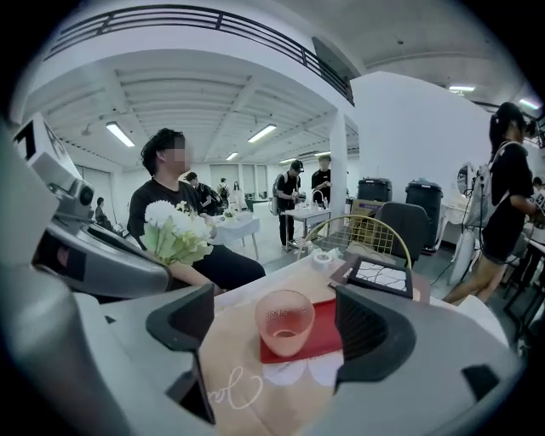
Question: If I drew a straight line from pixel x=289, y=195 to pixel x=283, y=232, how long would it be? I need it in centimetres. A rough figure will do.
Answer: approximately 66 cm

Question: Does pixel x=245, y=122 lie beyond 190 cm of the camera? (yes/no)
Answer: yes

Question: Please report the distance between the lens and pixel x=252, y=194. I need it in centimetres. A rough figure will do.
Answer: approximately 486 cm

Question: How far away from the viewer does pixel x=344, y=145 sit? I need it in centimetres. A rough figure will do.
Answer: approximately 198 cm

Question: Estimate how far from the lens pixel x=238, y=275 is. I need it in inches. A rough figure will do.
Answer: approximately 23 in

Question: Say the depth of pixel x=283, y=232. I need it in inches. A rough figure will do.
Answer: approximately 89 in

